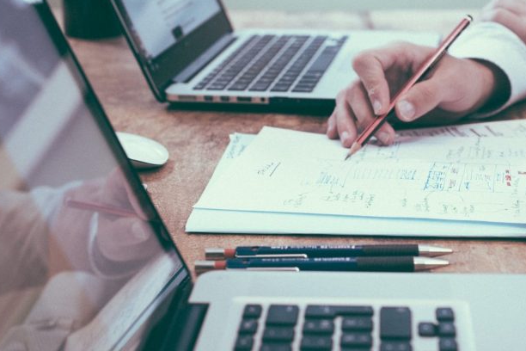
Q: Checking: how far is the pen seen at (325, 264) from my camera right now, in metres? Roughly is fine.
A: 0.51 meters.
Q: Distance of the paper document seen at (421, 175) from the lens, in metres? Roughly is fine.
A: 0.61 meters.
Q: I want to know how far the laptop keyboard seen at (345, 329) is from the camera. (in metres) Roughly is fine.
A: 0.44 meters.
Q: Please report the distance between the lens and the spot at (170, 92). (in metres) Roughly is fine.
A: 0.76 meters.
